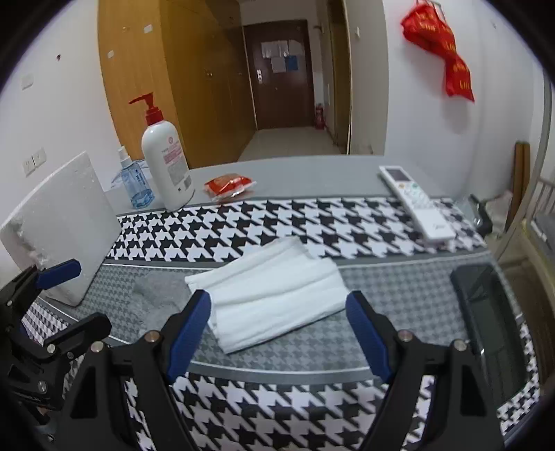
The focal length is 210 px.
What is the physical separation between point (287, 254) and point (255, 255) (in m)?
0.032

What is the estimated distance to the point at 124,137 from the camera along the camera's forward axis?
117.3cm

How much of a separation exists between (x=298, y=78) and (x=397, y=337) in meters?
3.793

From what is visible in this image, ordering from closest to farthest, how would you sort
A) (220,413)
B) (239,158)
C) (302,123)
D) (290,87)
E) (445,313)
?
(220,413) < (445,313) < (239,158) < (290,87) < (302,123)

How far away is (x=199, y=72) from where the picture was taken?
1265 millimetres

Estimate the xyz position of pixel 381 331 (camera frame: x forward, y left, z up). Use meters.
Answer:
(0.075, -0.043, -0.040)

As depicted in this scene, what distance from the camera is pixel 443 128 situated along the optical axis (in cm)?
87.9

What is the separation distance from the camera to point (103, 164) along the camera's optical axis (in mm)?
1070

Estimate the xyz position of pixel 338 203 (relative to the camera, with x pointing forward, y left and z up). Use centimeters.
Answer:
(28.9, -8.4, 4.6)

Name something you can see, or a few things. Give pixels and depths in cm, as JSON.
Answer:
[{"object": "folded white towel", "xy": [271, 295], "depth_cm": 17.7}]

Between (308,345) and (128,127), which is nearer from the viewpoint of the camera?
(308,345)

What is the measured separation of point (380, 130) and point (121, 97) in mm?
1766

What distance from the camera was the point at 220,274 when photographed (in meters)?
0.193

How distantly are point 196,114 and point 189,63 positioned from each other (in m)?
0.444

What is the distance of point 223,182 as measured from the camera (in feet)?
1.055

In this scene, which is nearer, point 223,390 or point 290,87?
point 223,390

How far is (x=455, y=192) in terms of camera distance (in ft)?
3.759

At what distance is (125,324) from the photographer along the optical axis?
17.3 centimetres
